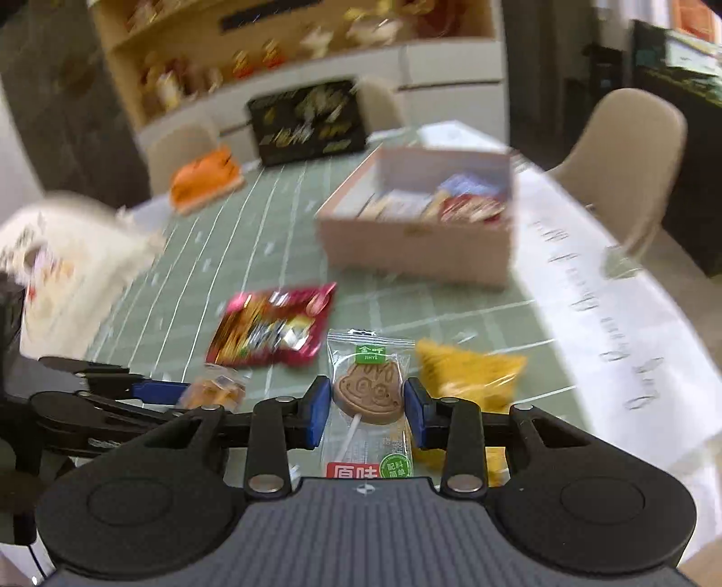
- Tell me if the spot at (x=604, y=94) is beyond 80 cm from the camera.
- yes
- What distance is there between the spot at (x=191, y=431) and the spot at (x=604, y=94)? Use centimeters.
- 240.1 cm
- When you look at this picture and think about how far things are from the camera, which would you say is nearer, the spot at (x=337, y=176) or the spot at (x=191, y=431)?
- the spot at (x=191, y=431)
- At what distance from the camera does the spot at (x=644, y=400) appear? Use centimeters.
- 18.7 cm
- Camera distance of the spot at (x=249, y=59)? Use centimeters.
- 119.1 cm
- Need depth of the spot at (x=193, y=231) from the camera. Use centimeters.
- 53.1 cm
